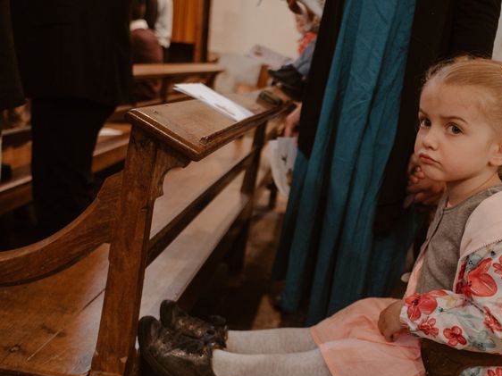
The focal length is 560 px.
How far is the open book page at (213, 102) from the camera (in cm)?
142.7
